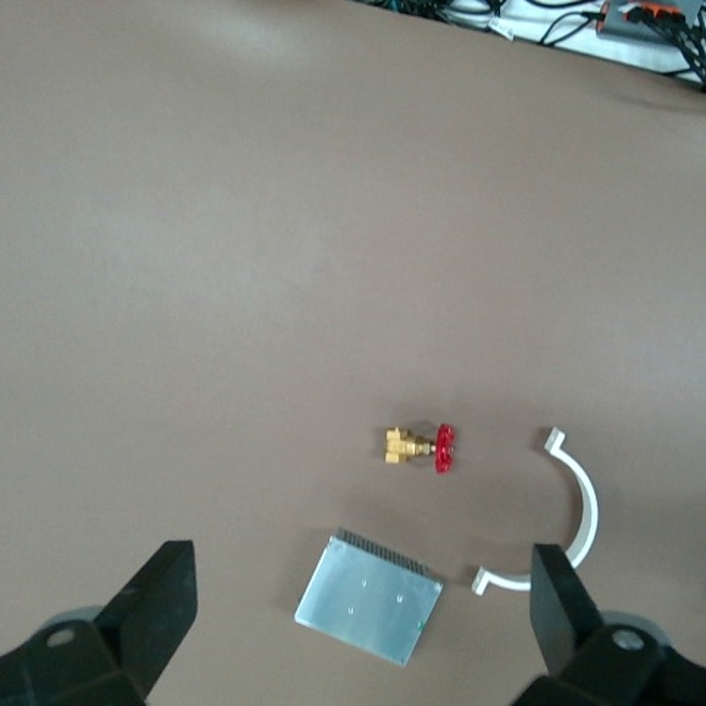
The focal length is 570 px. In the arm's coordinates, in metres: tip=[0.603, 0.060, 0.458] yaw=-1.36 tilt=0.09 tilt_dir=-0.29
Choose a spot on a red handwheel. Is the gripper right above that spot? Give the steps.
Red handwheel: pixel (444, 434)
Spot straight below the gripper: (373, 412)
Error right in the picture: about 0.074 m
Error up in the picture: about -0.022 m
Picture right, in the arm's axes = (cos(yaw), sin(yaw)) = (cos(-1.36), sin(-1.36)) = (0.209, -0.978)
Picture up, in the arm's axes = (-sin(yaw), cos(yaw)) = (0.978, 0.209)
Move = error right * picture right + error up * picture up = 0.074 * (0.209, -0.978) + (-0.022) * (0.978, 0.209) = (-0.006, -0.077) m
Target = tip + move = (0.603, 0.060) + (-0.006, -0.077) = (0.597, -0.017) m
Length of the move = sqrt((-0.006)^2 + (-0.077)^2) = 0.077 m
Lined up (within 0.02 m)? 0.077 >= 0.02, so no
